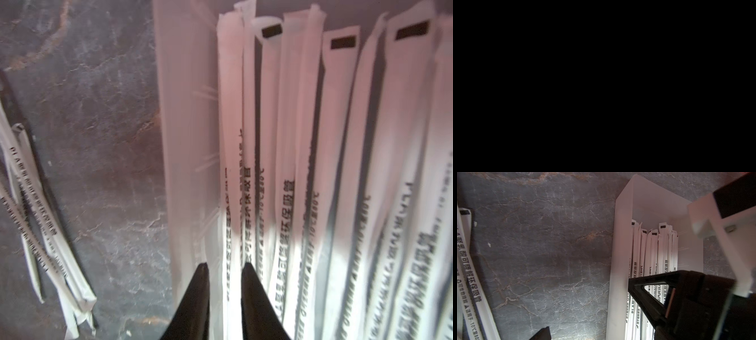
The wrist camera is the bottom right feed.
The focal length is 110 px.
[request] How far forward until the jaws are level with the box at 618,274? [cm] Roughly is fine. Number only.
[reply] 9
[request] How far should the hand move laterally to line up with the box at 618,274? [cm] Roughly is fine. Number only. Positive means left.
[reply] -3
